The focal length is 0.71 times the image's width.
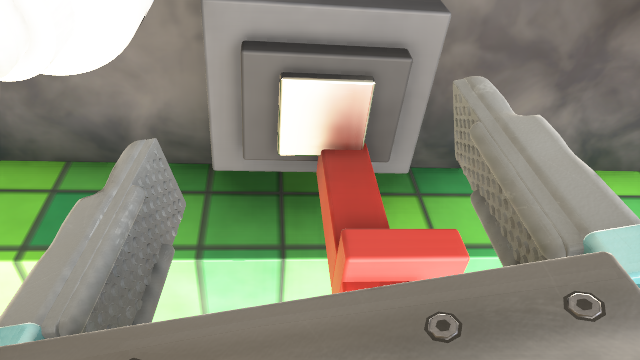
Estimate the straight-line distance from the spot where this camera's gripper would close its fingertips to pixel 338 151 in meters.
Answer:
0.11

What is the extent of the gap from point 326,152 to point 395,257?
9.5 cm

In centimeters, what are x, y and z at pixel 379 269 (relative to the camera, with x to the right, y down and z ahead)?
(2.4, 3.6, 18.7)

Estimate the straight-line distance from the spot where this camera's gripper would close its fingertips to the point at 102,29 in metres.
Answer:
0.08

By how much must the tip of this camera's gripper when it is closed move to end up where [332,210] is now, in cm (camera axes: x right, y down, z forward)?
(1.0, 2.6, 7.3)

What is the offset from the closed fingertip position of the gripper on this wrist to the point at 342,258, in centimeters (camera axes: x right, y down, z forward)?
(1.3, 4.3, 3.7)

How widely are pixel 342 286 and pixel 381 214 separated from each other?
1.97 inches

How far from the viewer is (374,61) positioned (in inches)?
9.47

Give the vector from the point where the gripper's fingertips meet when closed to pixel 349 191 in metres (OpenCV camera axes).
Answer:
(0.019, 0.017, 0.085)

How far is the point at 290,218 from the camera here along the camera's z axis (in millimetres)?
306

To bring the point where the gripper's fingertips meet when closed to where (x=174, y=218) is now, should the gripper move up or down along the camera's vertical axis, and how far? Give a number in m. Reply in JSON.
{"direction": "down", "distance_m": 0.024}

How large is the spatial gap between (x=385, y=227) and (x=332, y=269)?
32mm

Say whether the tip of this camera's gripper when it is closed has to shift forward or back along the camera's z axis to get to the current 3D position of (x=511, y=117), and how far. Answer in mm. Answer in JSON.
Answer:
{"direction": "back", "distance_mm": 38}

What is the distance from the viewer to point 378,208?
23.0 centimetres

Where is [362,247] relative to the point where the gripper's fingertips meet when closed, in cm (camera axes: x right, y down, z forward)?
(2.1, 3.8, 3.4)

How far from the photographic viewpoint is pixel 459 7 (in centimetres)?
27.9

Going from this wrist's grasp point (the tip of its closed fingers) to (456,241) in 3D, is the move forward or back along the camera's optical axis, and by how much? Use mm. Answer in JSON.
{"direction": "forward", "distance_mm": 41}

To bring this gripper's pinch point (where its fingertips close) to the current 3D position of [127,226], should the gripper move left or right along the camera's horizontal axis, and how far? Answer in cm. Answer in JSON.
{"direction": "left", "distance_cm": 4.5}

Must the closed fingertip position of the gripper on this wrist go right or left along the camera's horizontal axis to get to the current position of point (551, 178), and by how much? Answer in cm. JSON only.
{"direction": "right", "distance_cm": 5.0}

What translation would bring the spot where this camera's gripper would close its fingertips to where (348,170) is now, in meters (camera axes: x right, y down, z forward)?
(0.019, 0.006, 0.098)
